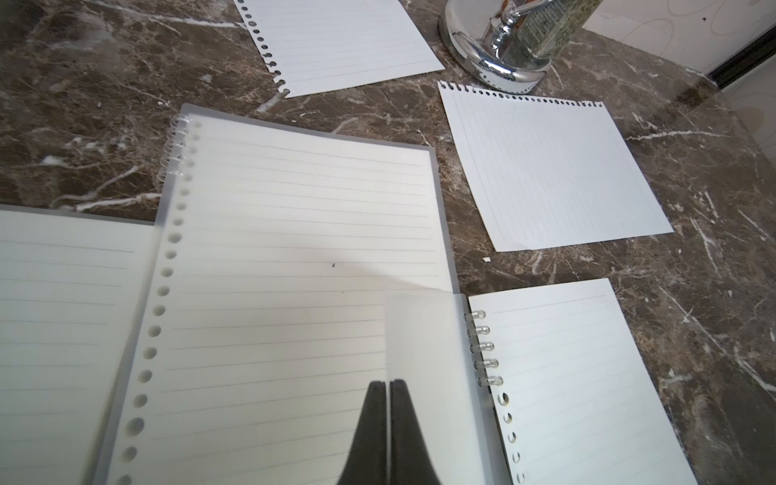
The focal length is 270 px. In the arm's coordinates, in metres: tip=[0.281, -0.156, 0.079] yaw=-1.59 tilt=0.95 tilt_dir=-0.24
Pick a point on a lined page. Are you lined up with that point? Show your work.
Lined page: pixel (338, 44)
Spot straight below the gripper: (350, 389)
Error right in the picture ~ -0.028 m
Error up in the picture ~ 0.278 m
Picture right, in the arm's axes = (cos(yaw), sin(yaw)) = (cos(-1.59), sin(-1.59)) = (-0.019, -1.000)
Picture up, in the arm's axes = (-sin(yaw), cos(yaw)) = (1.000, -0.019)
Move = error right * picture right + error up * picture up = -0.028 * (-0.019, -1.000) + 0.278 * (1.000, -0.019) = (0.279, 0.023) m
Goal = tip + move = (0.281, -0.156) + (0.279, 0.023) = (0.560, -0.133) m
Distance to move = sqrt(0.279**2 + 0.023**2) = 0.280 m
Lined up (within 0.02 m)? 0.280 >= 0.02, so no
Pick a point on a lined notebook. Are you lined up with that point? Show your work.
Lined notebook: pixel (583, 420)
Spot straight below the gripper: (350, 389)
Error right in the picture ~ 0.161 m
Error up in the picture ~ -0.019 m
Picture right, in the arm's axes = (cos(yaw), sin(yaw)) = (cos(-1.59), sin(-1.59)) = (-0.019, -1.000)
Picture up, in the arm's axes = (-sin(yaw), cos(yaw)) = (1.000, -0.019)
Move = error right * picture right + error up * picture up = 0.161 * (-0.019, -1.000) + (-0.019) * (1.000, -0.019) = (-0.022, -0.161) m
Goal = tip + move = (0.281, -0.156) + (-0.022, -0.161) = (0.259, -0.317) m
Distance to move = sqrt((-0.022)**2 + (-0.161)**2) = 0.162 m
Lined up (within 0.02 m)? 0.162 >= 0.02, so no
